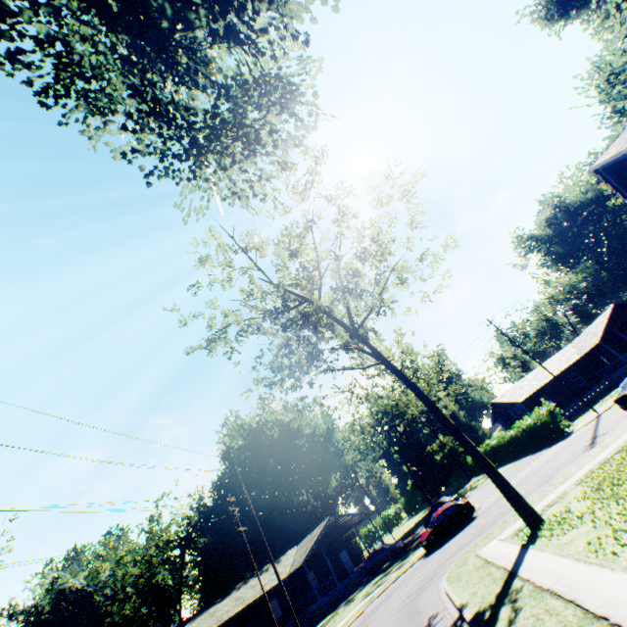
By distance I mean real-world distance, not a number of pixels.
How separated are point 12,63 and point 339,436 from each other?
6711 cm

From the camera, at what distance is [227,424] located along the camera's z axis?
5503 centimetres

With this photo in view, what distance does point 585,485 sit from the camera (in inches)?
533

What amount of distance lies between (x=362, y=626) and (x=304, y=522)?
118 feet

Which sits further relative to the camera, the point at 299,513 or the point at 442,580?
the point at 299,513

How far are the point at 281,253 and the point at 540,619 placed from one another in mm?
15626

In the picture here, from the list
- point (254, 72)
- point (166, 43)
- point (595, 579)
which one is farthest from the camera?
point (254, 72)

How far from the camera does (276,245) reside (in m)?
16.3

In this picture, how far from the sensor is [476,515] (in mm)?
23312

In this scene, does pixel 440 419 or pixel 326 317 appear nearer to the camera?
pixel 440 419

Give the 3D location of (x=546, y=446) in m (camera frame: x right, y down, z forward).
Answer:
(23.02, 13.13, 31.02)

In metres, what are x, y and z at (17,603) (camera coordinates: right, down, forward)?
(-45.85, 44.94, 48.50)

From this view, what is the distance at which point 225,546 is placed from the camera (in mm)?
46312

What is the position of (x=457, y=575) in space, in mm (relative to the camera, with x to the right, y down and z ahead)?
(6359, 11612, 13891)

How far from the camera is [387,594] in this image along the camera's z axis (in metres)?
20.2

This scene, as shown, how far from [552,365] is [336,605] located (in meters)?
39.0

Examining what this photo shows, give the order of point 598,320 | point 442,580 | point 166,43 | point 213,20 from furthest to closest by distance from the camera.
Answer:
point 598,320, point 442,580, point 166,43, point 213,20

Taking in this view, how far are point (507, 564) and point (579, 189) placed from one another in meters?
94.3

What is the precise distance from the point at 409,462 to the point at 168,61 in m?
65.2

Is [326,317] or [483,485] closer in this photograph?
[326,317]

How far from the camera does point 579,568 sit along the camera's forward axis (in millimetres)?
8000

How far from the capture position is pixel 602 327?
37000mm

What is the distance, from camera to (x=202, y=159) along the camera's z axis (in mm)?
15211
